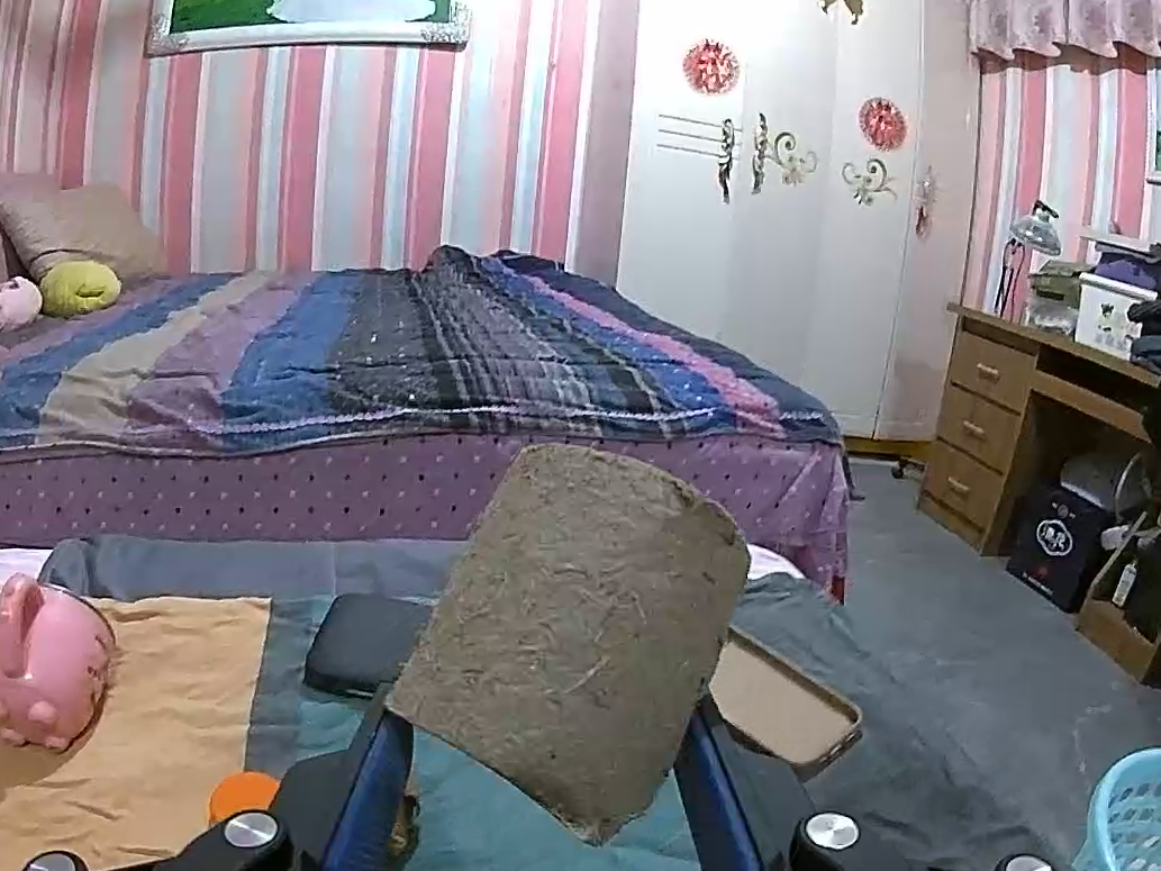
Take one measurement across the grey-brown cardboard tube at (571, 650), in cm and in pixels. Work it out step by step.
Real span ≈ 5.3 cm
Endpoints: (504, 778), (665, 472)
Apparent span = sqrt((665 - 504)^2 + (778 - 472)^2) = 346 px
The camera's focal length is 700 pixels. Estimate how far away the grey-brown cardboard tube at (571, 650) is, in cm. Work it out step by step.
Depth = focal length * real span / apparent span = 700 * 5.3 / 346 = 10.7 cm
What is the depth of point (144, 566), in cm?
45.9
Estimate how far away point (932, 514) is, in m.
2.133
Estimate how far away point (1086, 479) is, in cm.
163.2
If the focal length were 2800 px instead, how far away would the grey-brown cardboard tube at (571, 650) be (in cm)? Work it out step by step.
Depth = focal length * real span / apparent span = 2800 * 5.3 / 346 = 42.9 cm
